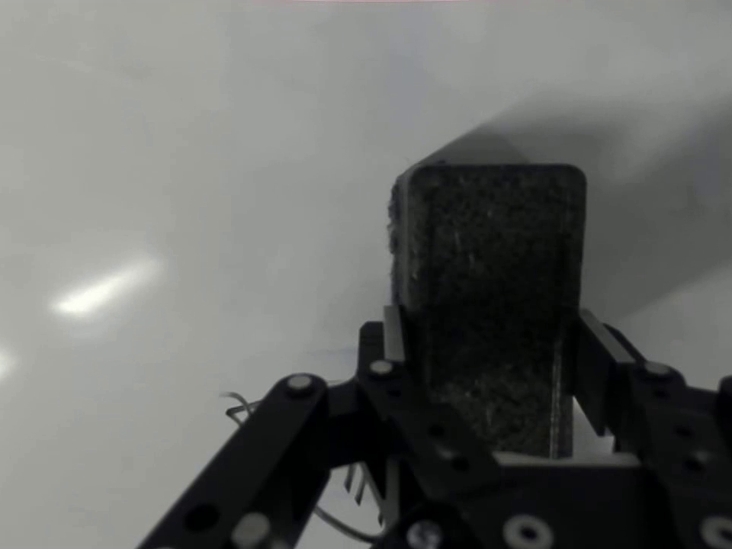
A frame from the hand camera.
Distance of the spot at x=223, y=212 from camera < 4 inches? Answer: Nope.
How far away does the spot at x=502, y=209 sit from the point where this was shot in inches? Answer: 5.8 inches.
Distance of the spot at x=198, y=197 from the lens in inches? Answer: 7.7 inches.
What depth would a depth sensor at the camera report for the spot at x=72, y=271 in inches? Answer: 8.0 inches.
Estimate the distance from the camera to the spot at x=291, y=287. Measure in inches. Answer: 8.0 inches.
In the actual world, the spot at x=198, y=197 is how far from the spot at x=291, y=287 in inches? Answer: 1.9 inches.
